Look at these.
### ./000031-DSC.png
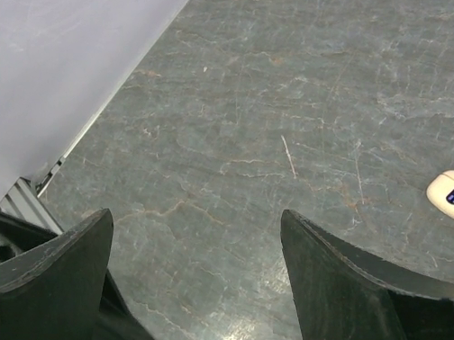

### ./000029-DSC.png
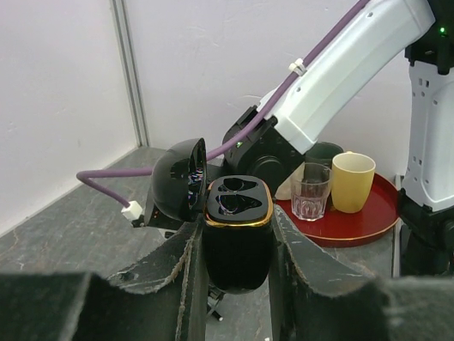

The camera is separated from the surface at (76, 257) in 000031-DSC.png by 0.102 metres.
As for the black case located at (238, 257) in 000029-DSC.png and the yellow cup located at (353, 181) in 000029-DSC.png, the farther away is the yellow cup.
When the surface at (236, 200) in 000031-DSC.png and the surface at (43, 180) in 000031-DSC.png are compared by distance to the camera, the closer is the surface at (236, 200) in 000031-DSC.png.
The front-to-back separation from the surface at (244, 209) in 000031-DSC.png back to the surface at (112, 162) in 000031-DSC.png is 0.125 metres.
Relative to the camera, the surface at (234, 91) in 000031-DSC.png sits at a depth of 0.567 metres.
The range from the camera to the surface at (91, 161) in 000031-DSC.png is 0.629 metres.
